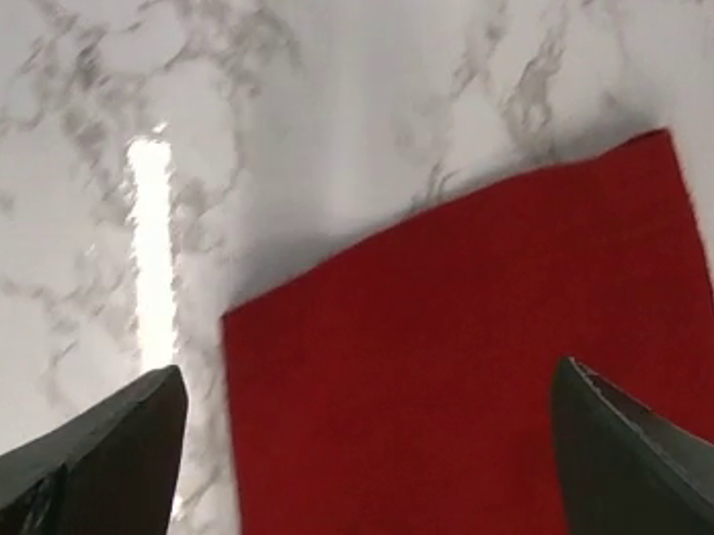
The camera's distance to point (581,238) comes out to 20.3 cm.
The camera's distance to point (704,126) comes out to 20.5 cm.
The camera's distance to point (154,302) comes out to 21.3 cm.
The camera's distance to point (384,99) comes out to 20.1 cm.
